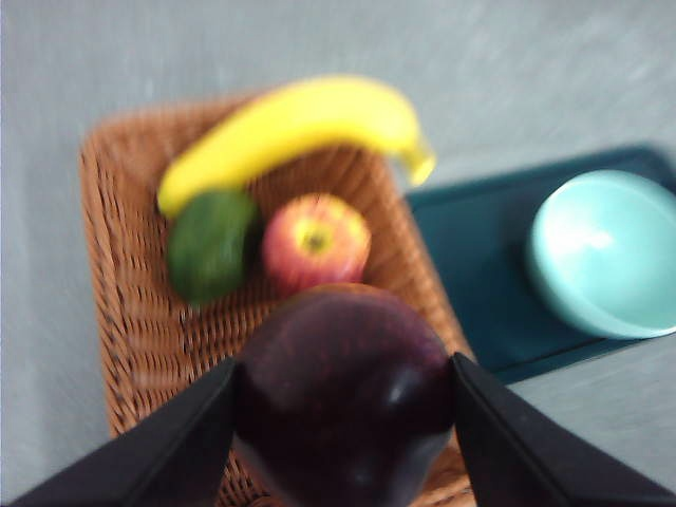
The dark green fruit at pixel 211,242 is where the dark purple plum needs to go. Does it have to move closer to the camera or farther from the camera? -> farther
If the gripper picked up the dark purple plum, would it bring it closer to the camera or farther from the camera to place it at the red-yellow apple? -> farther
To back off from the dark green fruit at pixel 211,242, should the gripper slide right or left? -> right
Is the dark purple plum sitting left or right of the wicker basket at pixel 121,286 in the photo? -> right
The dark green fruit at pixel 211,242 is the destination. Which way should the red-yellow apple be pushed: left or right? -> left
